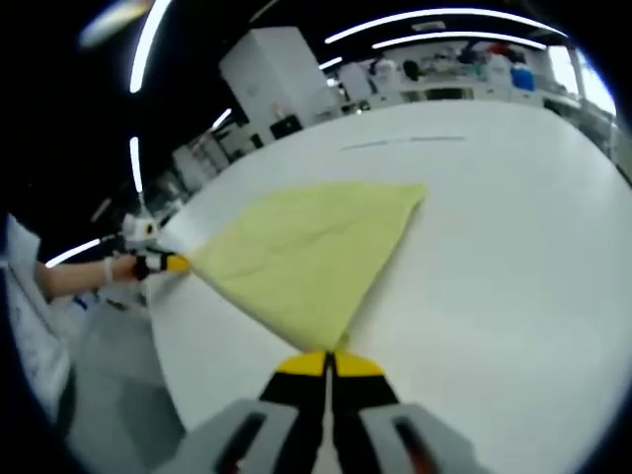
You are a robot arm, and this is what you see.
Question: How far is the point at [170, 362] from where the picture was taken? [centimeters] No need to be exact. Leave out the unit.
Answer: 20

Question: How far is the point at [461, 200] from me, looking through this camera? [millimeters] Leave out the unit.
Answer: 186

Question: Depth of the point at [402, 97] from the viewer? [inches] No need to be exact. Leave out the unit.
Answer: 64

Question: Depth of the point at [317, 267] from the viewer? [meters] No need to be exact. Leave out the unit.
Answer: 0.19

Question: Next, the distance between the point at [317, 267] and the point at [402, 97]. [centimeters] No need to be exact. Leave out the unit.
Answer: 238

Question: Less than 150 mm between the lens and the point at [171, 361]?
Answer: no

